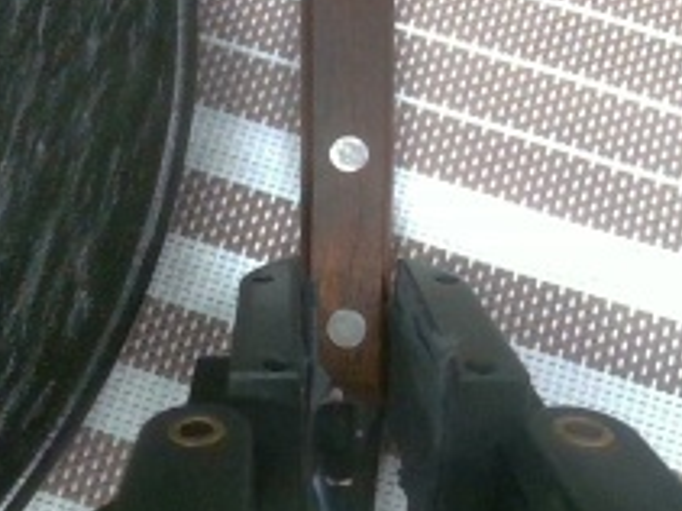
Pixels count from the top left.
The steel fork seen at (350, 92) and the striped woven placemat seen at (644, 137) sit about 56 millimetres from each other.
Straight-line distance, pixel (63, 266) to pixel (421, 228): 57 millimetres.
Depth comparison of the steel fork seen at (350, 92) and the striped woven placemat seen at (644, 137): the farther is the striped woven placemat.
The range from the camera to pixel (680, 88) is 125 millimetres.
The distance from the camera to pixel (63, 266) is 92 millimetres.
